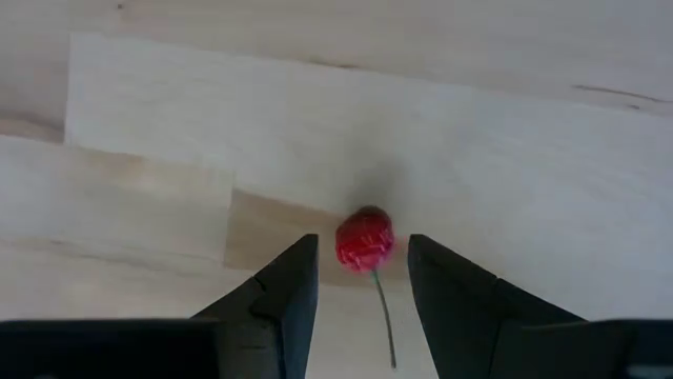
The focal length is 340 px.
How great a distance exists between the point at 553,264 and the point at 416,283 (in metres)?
0.065

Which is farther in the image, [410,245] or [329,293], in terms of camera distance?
[329,293]

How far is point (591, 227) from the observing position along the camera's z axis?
125mm

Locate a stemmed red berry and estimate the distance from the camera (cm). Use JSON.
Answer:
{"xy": [364, 237], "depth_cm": 11.6}

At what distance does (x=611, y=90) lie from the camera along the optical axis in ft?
0.394

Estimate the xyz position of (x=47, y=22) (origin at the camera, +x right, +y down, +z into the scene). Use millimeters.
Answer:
(-109, -63, 126)

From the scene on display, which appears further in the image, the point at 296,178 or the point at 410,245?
the point at 296,178

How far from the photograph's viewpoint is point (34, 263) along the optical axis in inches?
5.30

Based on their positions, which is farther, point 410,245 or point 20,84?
point 20,84

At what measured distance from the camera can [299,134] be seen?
0.412 ft

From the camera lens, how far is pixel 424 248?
94mm

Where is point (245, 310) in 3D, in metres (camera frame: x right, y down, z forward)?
(-0.017, 0.021, 0.060)

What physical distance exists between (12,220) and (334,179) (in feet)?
0.423

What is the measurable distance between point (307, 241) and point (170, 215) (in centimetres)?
6.4

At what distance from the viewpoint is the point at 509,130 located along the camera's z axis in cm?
12.3

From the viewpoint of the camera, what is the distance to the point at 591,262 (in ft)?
0.413

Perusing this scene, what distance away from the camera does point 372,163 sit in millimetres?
126

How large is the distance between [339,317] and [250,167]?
0.066 metres
